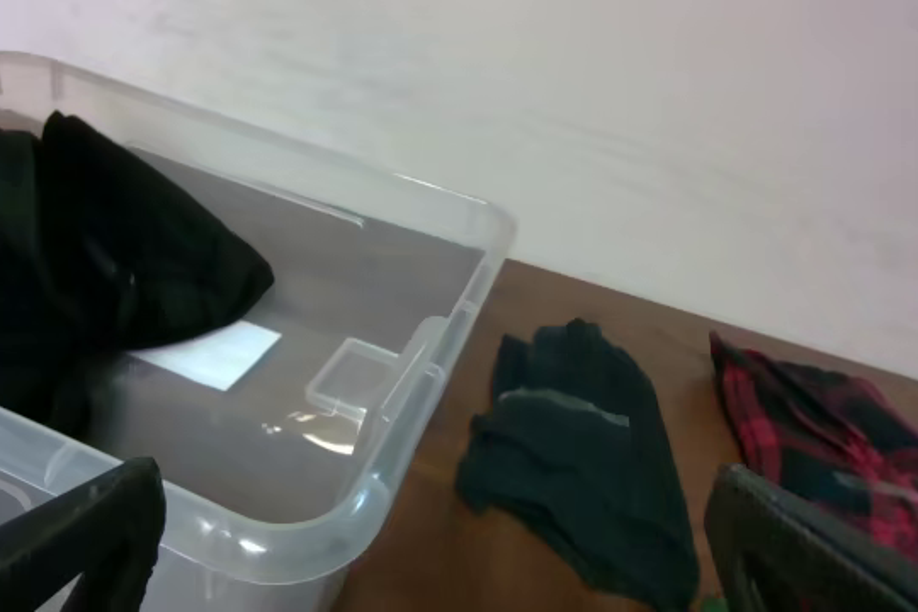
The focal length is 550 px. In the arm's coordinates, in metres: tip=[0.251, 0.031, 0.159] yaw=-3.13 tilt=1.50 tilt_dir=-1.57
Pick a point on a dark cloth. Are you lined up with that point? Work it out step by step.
Dark cloth: pixel (577, 444)
Where the gripper would land if lowered vertically: below the picture
Gap right in the picture: about 0.110 m
Gap up in the picture: about 0.180 m
Picture right, in the arm's axes = (cos(yaw), sin(yaw)) = (cos(-3.13), sin(-3.13)) = (-1.000, -0.012)
Picture up, in the arm's axes = (-sin(yaw), cos(yaw)) = (0.012, -1.000)
Move = gap right * picture right + gap up * picture up = 0.110 * (-1.000, -0.012) + 0.180 * (0.012, -1.000) = (-0.108, -0.181) m
Goal = tip + move = (0.251, 0.031) + (-0.108, -0.181) = (0.143, -0.150) m
Distance to move = sqrt((-0.108)^2 + (-0.181)^2) = 0.211 m
Lined up (within 0.02 m)? 0.211 >= 0.02, so no
